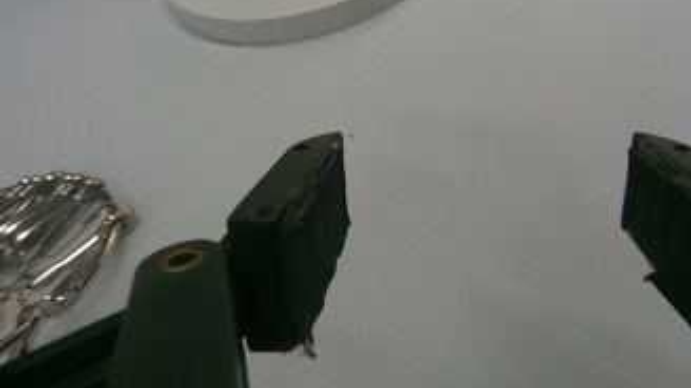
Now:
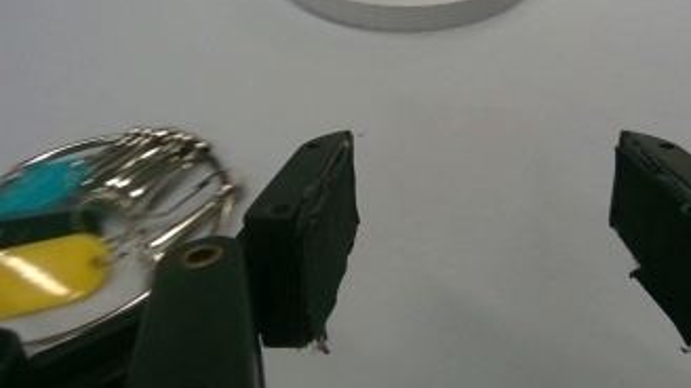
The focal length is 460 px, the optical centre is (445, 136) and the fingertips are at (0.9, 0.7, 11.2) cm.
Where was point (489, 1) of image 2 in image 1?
out of view
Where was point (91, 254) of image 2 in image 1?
out of view
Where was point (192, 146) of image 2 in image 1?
[82, 185]
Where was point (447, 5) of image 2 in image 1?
[336, 6]
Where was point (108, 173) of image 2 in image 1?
out of view
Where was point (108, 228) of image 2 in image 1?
out of view
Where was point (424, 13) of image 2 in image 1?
[315, 19]
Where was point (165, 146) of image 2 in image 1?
[53, 189]
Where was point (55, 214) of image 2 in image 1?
out of view
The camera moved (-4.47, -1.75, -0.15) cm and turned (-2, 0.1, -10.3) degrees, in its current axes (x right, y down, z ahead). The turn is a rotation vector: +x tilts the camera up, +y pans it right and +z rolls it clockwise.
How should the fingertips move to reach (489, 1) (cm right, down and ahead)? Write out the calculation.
Same point in image 1: out of view, so can't triangulate
Depth by eye ≈ 24.3 cm
Right of the camera = (x - centre x) × depth / focal length = (489 - 445) × 24.3 / 460 = 2.3 cm
Down from the camera = (y - centre y) × depth / focal length = (1 - 136) × 24.3 / 460 = -7.1 cm
Offset = (right, down, depth) - fingertips = (2.3, -7.1, 24.3) - (0.9, 0.7, 11.2) = (1.4, -7.8, 13.1) cm
Between the fingers? no
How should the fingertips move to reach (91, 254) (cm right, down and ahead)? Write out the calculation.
Same point in image 1: out of view, so can't triangulate
Depth by eye ≈ 15.5 cm
Right of the camera ≈ -12.1 cm
Down from the camera ≈ 4.0 cm
Offset = (right, down, depth) - fingertips = (-12.1, 4.0, 15.5) - (0.9, 0.7, 11.2) = (-13.0, 3.3, 4.3) cm
Between the fingers? no
